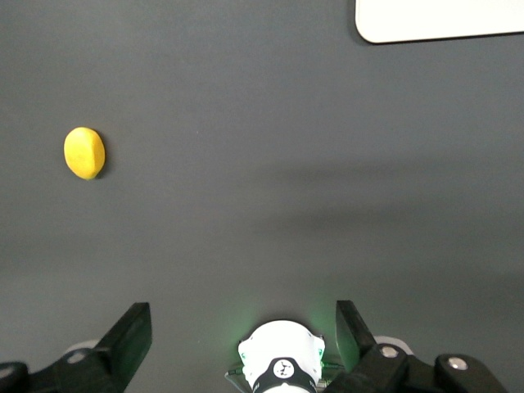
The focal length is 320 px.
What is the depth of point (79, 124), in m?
0.526
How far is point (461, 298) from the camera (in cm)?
63.5
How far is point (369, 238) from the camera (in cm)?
59.4
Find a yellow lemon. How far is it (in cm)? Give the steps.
Position in the image: (84, 152)
Endpoints: (84, 127), (84, 179)
Size in pixels = 179 - 127 = 52 px
Actual size ≈ 9.0 cm
Distance from the camera = focal length * actual size / size in pixels = 320 * 9.0 / 52 = 55.4 cm
